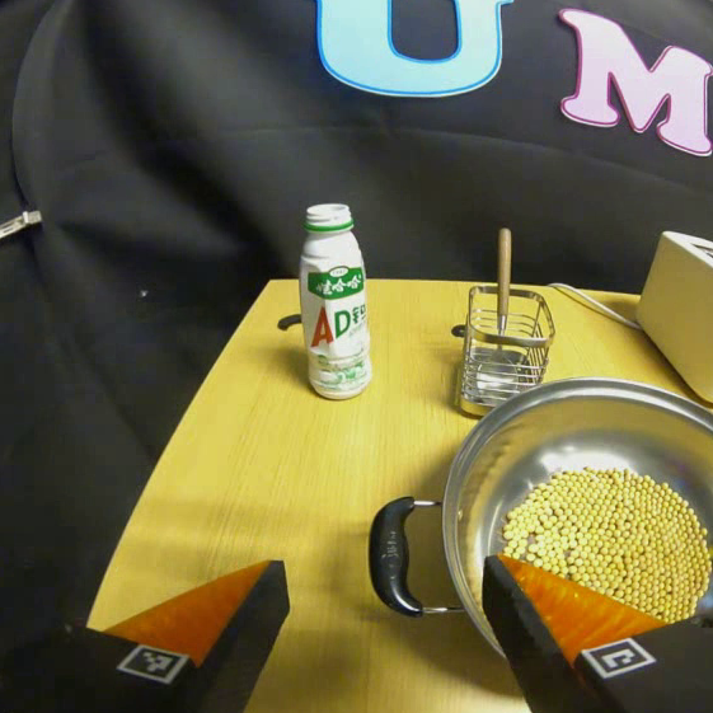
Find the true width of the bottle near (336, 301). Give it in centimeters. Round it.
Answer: 5
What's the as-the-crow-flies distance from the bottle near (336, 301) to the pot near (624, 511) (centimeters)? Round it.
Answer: 30
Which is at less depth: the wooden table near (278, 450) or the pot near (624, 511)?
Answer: pot
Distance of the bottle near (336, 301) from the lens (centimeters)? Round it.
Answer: 33
